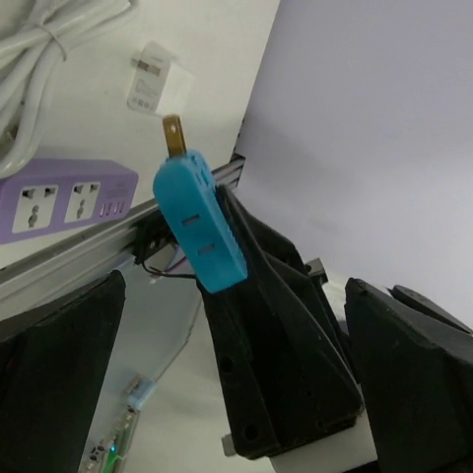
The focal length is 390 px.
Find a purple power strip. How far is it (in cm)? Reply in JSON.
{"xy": [54, 196], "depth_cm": 27.9}
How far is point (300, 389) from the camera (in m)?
0.179
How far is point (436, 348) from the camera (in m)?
0.080
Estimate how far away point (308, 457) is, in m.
0.178
